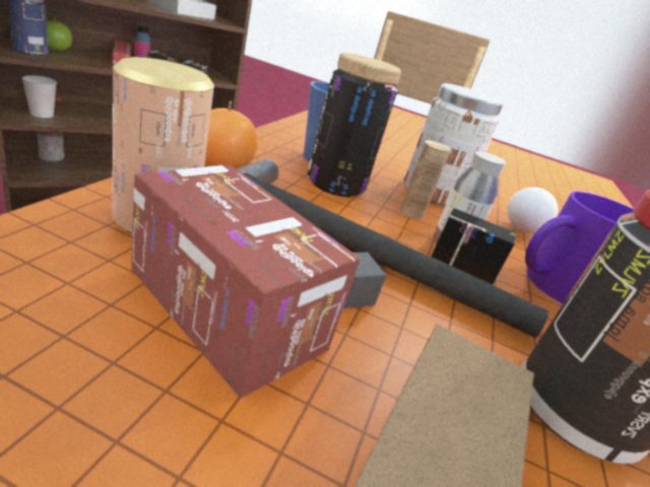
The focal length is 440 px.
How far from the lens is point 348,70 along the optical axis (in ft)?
1.44

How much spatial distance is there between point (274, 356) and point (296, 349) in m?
0.02

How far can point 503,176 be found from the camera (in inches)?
29.96

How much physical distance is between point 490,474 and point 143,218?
0.23 m

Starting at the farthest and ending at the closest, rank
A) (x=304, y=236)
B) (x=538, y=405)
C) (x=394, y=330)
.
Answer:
(x=394, y=330) → (x=538, y=405) → (x=304, y=236)

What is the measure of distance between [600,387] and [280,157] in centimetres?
43.0

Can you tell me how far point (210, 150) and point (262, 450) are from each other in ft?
1.03

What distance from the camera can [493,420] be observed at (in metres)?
0.23

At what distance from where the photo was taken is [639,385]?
22.8 cm

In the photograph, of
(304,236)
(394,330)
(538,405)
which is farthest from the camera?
(394,330)

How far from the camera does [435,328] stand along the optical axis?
28.0 cm

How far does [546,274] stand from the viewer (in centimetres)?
42.2

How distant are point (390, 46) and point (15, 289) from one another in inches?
70.20

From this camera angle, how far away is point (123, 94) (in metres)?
0.29

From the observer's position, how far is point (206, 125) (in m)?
0.32

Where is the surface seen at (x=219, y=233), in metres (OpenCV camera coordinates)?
(-0.056, -0.005, 0.231)

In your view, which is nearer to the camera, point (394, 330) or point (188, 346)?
point (188, 346)

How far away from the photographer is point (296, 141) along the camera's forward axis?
2.093 feet

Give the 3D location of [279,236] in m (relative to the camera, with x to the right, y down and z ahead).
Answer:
(-0.025, -0.004, 0.244)

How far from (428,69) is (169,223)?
5.783 feet

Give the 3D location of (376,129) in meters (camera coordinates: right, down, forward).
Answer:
(0.055, -0.122, 0.465)
